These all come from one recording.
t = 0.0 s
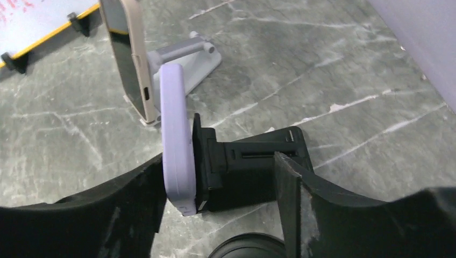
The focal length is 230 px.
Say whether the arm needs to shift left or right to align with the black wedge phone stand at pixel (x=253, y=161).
right
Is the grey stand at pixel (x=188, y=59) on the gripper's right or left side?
left
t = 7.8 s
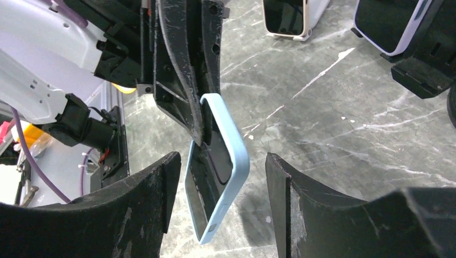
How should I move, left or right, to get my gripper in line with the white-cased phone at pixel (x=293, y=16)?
right
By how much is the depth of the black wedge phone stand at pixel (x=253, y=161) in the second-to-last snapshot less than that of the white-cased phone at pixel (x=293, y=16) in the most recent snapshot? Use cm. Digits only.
13.1
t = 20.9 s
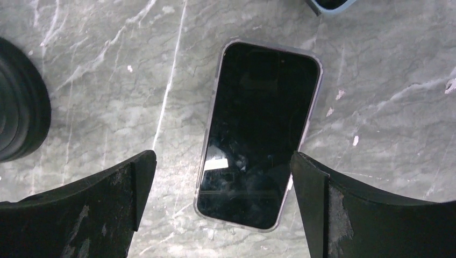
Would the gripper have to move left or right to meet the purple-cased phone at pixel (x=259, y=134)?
right
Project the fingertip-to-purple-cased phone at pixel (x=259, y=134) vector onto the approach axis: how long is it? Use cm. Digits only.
2.9
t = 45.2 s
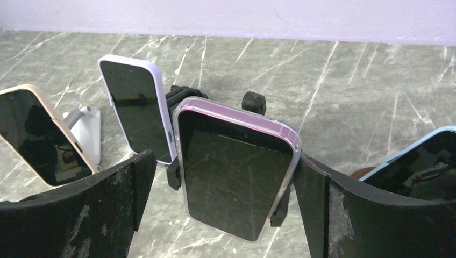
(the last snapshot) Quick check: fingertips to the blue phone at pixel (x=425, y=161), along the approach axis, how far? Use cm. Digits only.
2.5
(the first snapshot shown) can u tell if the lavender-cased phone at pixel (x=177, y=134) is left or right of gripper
left
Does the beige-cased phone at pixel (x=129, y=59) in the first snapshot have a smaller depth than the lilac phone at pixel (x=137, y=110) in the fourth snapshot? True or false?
True.
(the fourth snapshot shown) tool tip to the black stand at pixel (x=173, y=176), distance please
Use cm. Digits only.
5.2
